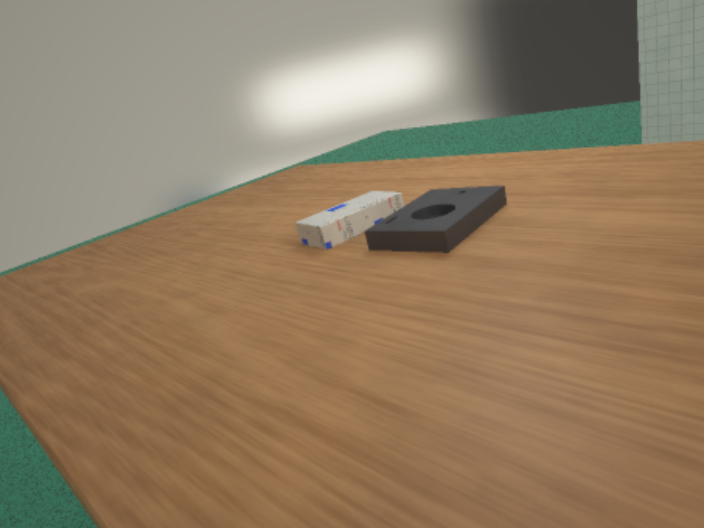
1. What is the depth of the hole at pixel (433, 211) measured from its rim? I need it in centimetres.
1
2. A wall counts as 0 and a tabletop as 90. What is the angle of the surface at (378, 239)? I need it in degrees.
1
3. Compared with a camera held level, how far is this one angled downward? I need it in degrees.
20
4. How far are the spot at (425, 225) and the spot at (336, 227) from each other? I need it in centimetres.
12
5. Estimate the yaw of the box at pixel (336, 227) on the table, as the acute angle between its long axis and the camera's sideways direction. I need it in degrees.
36
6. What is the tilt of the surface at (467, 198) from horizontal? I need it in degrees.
0
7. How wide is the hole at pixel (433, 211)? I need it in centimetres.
5
